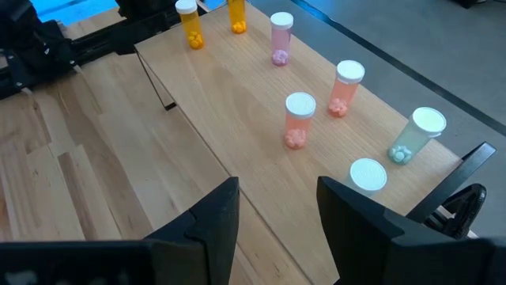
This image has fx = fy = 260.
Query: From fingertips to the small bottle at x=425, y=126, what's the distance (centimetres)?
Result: Approximately 16.3 cm.
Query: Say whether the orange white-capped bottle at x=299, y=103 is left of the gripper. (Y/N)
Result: N.
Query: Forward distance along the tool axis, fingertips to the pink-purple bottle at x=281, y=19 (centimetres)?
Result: Approximately 22.8 cm.
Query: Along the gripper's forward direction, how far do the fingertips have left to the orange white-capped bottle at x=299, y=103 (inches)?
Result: Approximately 5.0 in.
